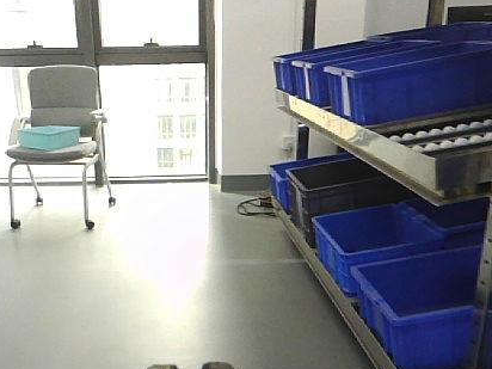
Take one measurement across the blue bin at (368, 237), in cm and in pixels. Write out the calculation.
True size ≈ 34.9 cm
Edges: (323, 262), (414, 213)
Apparent size = √((414 - 323)² + (262 - 213)²) = 103 px
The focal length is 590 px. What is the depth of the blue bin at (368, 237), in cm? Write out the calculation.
Distance from the camera = focal length × true size / apparent size = 590 × 34.9 / 103 = 199.9 cm
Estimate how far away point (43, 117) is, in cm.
370.7
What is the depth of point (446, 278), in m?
1.73
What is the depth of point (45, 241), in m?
3.20
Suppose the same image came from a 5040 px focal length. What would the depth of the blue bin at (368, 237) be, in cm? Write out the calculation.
Distance from the camera = focal length × true size / apparent size = 5040 × 34.9 / 103 = 1707.7 cm
